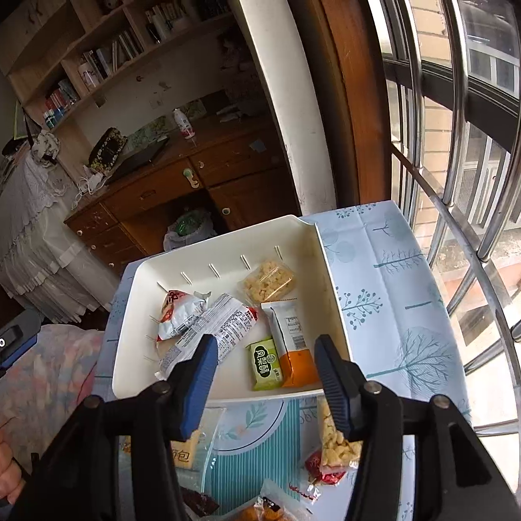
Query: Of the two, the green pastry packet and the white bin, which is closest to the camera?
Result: green pastry packet
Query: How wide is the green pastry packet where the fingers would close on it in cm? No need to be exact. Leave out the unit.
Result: 4
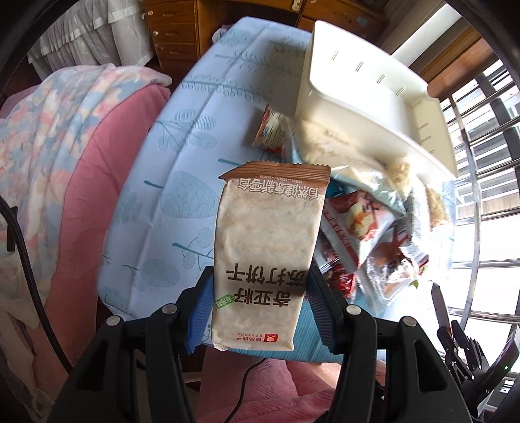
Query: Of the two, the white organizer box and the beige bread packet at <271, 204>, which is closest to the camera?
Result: beige bread packet
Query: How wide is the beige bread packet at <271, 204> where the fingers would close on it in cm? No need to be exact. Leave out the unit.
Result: 5
